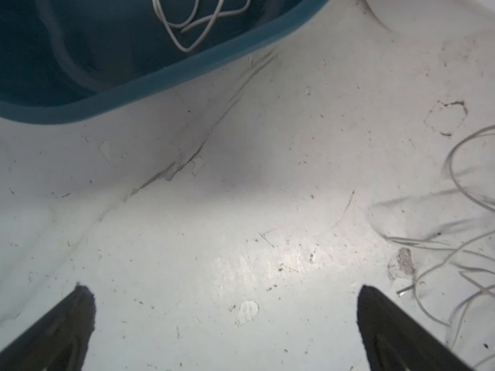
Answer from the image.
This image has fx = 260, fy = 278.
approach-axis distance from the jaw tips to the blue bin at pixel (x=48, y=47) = 9.1 centimetres.
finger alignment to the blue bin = Left by 9.5 centimetres, then up by 7.2 centimetres.
